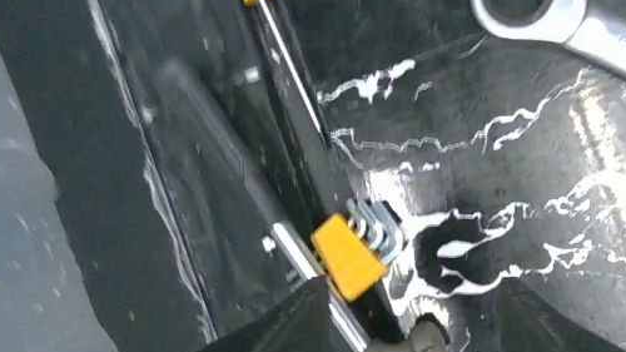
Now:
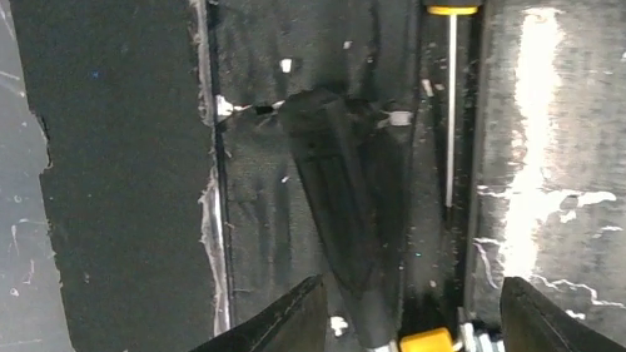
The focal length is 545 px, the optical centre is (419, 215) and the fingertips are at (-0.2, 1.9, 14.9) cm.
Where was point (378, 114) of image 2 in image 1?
[238, 79]
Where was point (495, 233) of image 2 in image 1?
[343, 125]
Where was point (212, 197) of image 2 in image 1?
[154, 176]
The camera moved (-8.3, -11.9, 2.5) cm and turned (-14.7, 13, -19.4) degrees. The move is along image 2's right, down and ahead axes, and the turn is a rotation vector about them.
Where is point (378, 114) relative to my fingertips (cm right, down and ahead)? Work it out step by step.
Same point in image 1: (238, 79)
Lens distortion: small
Without the rotation = (238, 79) rotated by (14.7, -13, 19.4) degrees = (153, -199)
Parallax in y = -199 − 114 = -313 px
Pixels from centre = -199 − 215 = -414 px
Depth = (focal length × move down − pixels from centre × move ahead) ÷ parallax = (545 × (-11.9) − (-414) × 2.5) ÷ (-313) = (-6485.5 − (-1035)) ÷ (-313) = -5450.5 ÷ (-313) = 17.4 cm
Right of the camera = (x − centre x) × depth ÷ focal length = (378 − 419) × 17.4 ÷ 545 = -1.3 cm
Down from the camera = (y − centre y) × depth ÷ focal length = (114 − 215) × 17.4 ÷ 545 = -3.2 cm
Offset = (right, down, depth) − fingertips = (-1.3, -3.2, 17.4) − (-0.2, 1.9, 14.9) = (-1.1, -5.1, 2.5) cm
If I closed now, would that point be between the fingertips? no
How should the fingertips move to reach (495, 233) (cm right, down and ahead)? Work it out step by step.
Same point in image 1: (343, 125)
Lens distortion: small
Without the rotation = (343, 125) rotated by (14.7, -13, 19.4) degrees = (266, -83)
Parallax in y = -83 − 233 = -316 px
Pixels from centre = -83 − 215 = -298 px
Depth = (focal length × move down − pixels from centre × move ahead) ÷ parallax = (545 × (-11.9) − (-298) × 2.5) ÷ (-316) = (-6485.5 − (-745)) ÷ (-316) = -5740.5 ÷ (-316) = 18.2 cm
Right of the camera = (x − centre x) × depth ÷ focal length = (495 − 419) × 18.2 ÷ 545 = 2.5 cm
Down from the camera = (y − centre y) × depth ÷ focal length = (233 − 215) × 18.2 ÷ 545 = 0.6 cm
Offset = (right, down, depth) − fingertips = (2.5, 0.6, 18.2) − (-0.2, 1.9, 14.9) = (2.7, -1.3, 3.3) cm
If I closed now, would that point be between the fingertips? no
